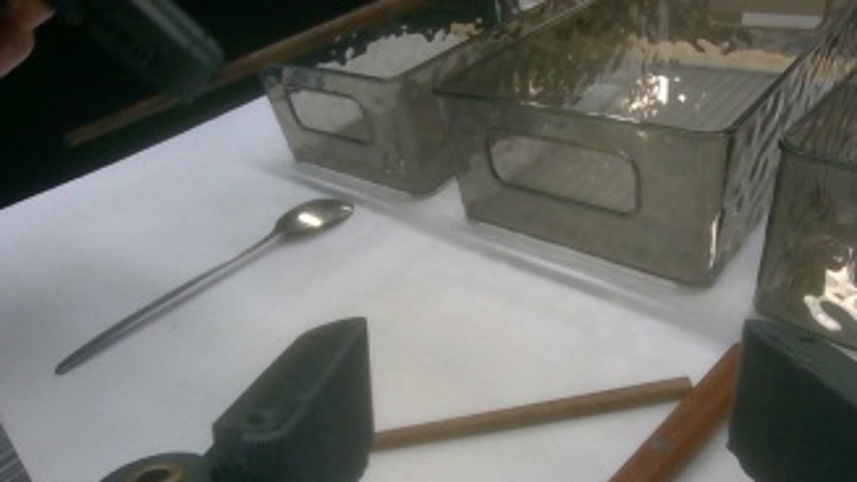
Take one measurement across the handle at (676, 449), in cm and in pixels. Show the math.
Physical size ≈ 1.3 cm
Edge pixels: (657, 431), (688, 459)
Size in the image = √((688 − 657)² + (459 − 431)²) = 42 px
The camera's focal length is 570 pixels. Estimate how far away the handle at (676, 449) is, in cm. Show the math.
Depth = focal length × physical size / size in the image = 570 × 1.3 / 42 = 17.6 cm
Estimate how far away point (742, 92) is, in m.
0.403
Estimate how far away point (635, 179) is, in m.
0.240
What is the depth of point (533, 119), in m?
0.256
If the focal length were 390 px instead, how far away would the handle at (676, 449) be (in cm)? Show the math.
Depth = focal length × physical size / size in the image = 390 × 1.3 / 42 = 12.1 cm
